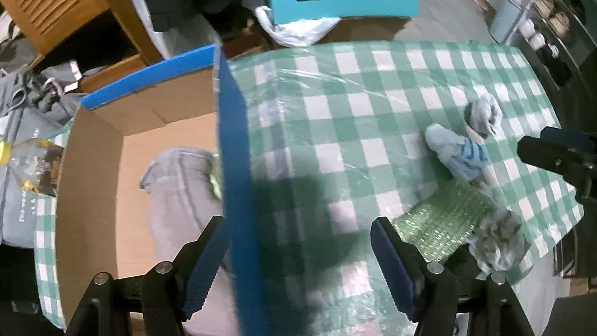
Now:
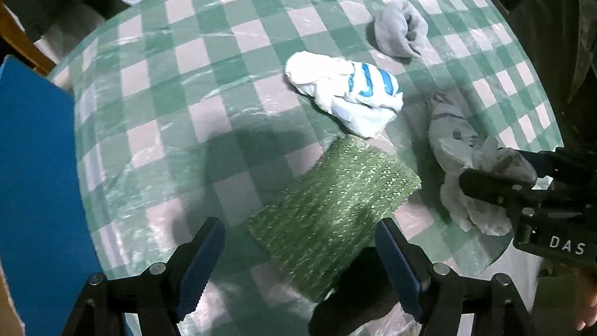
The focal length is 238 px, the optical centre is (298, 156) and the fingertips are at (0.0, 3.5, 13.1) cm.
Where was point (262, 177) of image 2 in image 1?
[406, 196]
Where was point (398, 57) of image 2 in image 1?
[480, 133]
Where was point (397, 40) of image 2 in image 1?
[484, 123]
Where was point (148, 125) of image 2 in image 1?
[332, 146]
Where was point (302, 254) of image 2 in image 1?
[431, 241]
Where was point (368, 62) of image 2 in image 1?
[467, 136]
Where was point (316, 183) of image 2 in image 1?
[438, 203]
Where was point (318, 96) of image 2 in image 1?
[442, 153]
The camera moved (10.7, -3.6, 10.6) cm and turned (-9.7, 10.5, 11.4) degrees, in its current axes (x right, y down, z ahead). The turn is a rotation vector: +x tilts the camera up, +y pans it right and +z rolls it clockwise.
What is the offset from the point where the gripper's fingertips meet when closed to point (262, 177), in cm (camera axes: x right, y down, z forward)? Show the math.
Match in image 1: (406, 196)
Lens distortion: too large to triangulate
Depth ≈ 17.9 cm
Right of the camera = (x − centre x) × depth ÷ focal length = (262 − 298) × 17.9 ÷ 238 = -2.7 cm
Down from the camera = (y − centre y) × depth ÷ focal length = (177 − 156) × 17.9 ÷ 238 = 1.6 cm
Offset = (right, down, depth) − fingertips = (-2.7, 1.6, 17.9) − (0.0, 3.5, 13.1) = (-2.7, -1.9, 4.8) cm
Between the fingers? no
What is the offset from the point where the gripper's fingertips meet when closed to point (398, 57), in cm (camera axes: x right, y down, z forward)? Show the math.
Match in image 1: (480, 133)
Lens distortion: too large to triangulate
Depth ≈ 21.8 cm
Right of the camera ≈ 10.4 cm
Down from the camera ≈ -10.3 cm
Offset = (right, down, depth) − fingertips = (10.4, -10.3, 21.8) − (0.0, 3.5, 13.1) = (10.4, -13.8, 8.7) cm
Between the fingers? no
